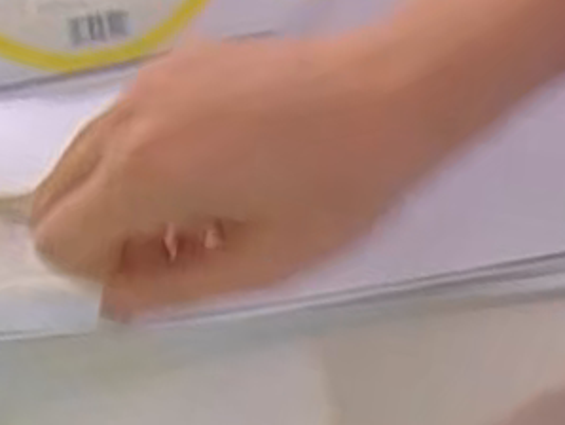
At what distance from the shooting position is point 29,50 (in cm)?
62.1

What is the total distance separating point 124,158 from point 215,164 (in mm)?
26

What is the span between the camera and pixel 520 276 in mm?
520

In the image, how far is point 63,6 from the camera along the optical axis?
0.629 metres

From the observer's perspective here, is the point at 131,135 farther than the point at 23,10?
No

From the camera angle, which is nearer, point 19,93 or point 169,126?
point 169,126

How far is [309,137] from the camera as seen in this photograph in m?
0.348

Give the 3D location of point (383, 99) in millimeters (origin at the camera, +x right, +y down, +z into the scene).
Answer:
(29, -33, 354)

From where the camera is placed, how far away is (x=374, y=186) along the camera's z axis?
1.186ft

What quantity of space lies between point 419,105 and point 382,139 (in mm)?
16

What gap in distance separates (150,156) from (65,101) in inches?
11.03

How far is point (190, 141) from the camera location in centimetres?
34.3

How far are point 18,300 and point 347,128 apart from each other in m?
0.156

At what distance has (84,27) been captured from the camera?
622 mm

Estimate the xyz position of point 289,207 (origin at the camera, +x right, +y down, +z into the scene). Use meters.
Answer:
(0.002, -0.001, 0.352)

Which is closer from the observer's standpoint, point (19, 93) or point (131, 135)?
point (131, 135)

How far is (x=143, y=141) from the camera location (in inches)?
13.58

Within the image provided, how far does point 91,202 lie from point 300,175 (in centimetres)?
6.3

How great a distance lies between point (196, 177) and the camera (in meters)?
0.345

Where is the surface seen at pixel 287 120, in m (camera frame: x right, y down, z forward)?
(0.001, -0.026, 0.346)
